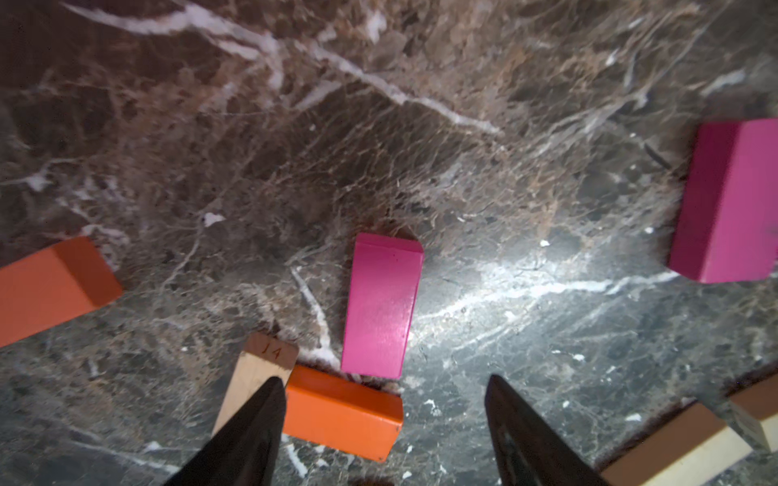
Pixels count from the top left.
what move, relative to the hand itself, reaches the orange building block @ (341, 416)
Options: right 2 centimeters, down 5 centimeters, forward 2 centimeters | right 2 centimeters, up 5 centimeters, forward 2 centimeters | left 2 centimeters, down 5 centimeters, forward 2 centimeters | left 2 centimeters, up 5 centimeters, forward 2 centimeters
left 2 centimeters, down 5 centimeters, forward 2 centimeters
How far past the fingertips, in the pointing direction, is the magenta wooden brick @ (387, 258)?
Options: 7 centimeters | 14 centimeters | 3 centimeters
3 centimeters
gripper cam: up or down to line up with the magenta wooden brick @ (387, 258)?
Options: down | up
up
